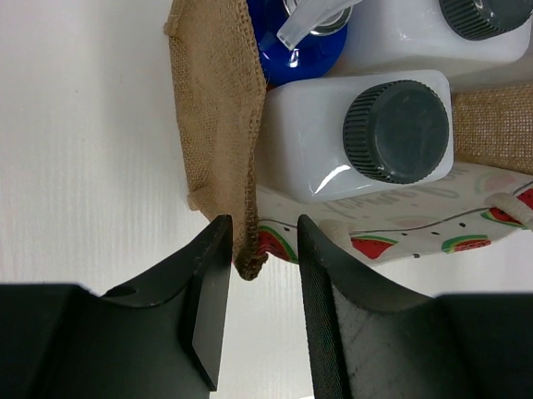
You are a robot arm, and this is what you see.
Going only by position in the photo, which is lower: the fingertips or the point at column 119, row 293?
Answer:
the point at column 119, row 293
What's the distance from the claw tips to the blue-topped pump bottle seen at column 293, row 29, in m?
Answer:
0.076 metres
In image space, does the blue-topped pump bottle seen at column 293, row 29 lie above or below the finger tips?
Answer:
above
